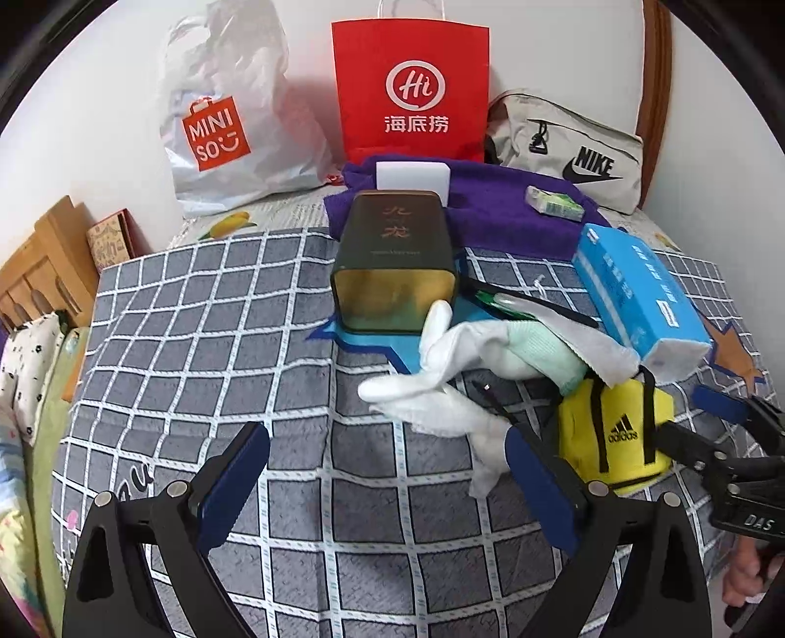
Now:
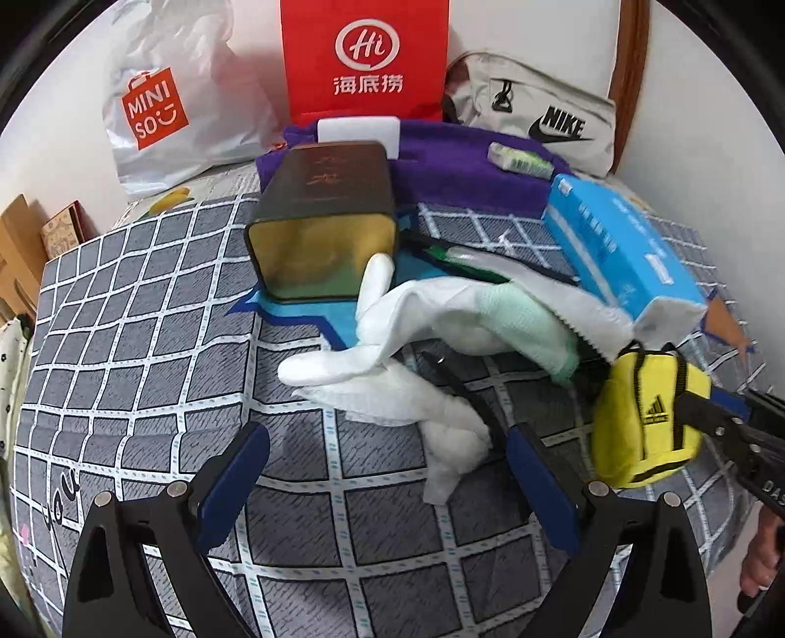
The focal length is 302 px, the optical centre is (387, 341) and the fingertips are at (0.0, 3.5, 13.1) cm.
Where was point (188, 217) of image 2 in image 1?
[257, 244]
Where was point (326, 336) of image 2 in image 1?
[393, 363]
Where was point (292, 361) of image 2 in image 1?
[371, 383]
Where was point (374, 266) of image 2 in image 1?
[437, 311]
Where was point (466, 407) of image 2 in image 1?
[506, 423]
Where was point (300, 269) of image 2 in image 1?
[370, 305]
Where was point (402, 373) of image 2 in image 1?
[456, 395]
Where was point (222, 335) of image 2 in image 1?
[304, 358]
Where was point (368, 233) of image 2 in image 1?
[431, 282]
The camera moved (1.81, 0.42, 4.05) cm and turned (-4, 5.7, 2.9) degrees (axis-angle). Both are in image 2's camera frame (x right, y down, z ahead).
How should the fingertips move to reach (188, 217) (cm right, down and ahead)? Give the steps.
Match in image 1: (257, 244)
Lens distortion: too large to triangulate
Depth by eye ~ 21.8 cm
Right of the camera ~ -18.5 cm
Down from the camera ~ -11.5 cm
Offset = (right, down, depth) - fingertips = (-18.5, -11.5, 21.8) - (0.0, 3.5, 13.1) = (-18.5, -15.0, 8.7) cm
Is that point where the fingertips would close? no
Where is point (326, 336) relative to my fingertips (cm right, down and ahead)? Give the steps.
Match in image 1: (393, 363)
Lens distortion: small
With the camera's turn undone = (393, 363) rotated by (4, -5.7, -2.9) degrees = (364, 342)
Parallax in x = 364 - 326 = 38 px
Pixels from centre = 364 - 387 = -23 px
Depth = (focal length * move right - pixels from centre * move ahead) / parallax = (302 * 1.81 - (-23) * 4.05) / 38 = (546.62 - (-93.15)) / 38 = 639.77 / 38 = 16.8 cm
Right of the camera = (x - centre x) * depth / focal length = (326 - 387) * 16.8 / 302 = -3.4 cm
Down from the camera = (y - centre y) * depth / focal length = (336 - 341) * 16.8 / 302 = -0.3 cm
Offset = (right, down, depth) - fingertips = (-3.4, -0.3, 16.8) - (0.0, 3.5, 13.1) = (-3.4, -3.8, 3.7) cm
Is that point where the fingertips would close? no
